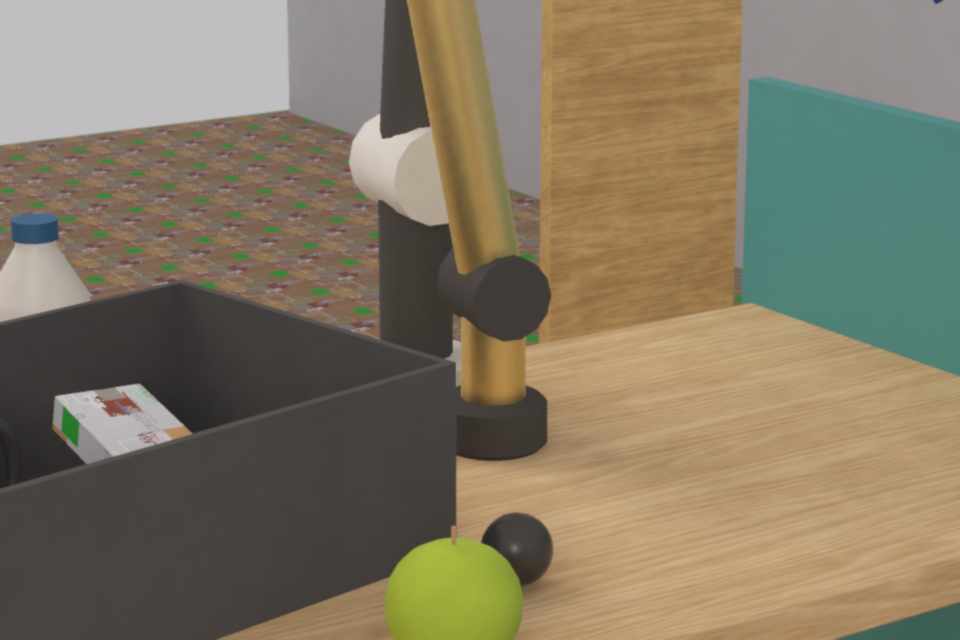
depth at the ball near <521, 544> - 1.4 metres.
measured depth of point <395, 77> - 1.7 metres.
nearer of point <139, 354> and point <25, 563> - Point <25, 563>.
point <480, 464> vs point <363, 230> closest - Point <480, 464>.
depth to point <201, 137> - 6.4 metres.
